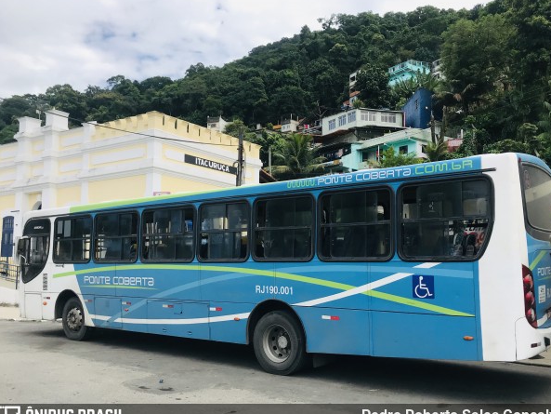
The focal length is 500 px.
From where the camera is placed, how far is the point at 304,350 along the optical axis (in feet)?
23.8

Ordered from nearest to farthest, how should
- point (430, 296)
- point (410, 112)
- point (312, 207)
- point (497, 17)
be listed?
1. point (430, 296)
2. point (312, 207)
3. point (497, 17)
4. point (410, 112)

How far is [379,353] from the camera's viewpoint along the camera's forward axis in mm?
6428

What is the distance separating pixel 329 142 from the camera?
67.0 m

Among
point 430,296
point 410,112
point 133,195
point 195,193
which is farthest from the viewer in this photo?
point 410,112

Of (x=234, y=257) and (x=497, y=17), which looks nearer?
(x=234, y=257)

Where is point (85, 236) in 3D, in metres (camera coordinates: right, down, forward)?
(-4.06, 0.64, 10.69)

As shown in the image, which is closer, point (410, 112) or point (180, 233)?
point (180, 233)

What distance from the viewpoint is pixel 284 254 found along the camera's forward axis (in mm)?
7522

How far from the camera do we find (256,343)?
7670 mm

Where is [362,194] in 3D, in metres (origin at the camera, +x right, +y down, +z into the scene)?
(1.21, -0.17, 6.83)

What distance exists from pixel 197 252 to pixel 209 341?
303 cm

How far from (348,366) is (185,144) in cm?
1703

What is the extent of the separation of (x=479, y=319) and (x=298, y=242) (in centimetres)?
275

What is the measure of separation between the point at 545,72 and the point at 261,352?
118 feet

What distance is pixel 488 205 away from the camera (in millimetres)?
5763

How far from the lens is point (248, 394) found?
251 inches

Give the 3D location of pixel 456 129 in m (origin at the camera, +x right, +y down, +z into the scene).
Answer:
(17.43, -7.42, 47.56)

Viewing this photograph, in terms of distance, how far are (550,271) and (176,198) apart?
6.06 m

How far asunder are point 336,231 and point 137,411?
343 cm

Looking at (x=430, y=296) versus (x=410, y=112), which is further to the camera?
(x=410, y=112)

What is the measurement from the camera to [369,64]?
75.0 meters

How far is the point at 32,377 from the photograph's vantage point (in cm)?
740
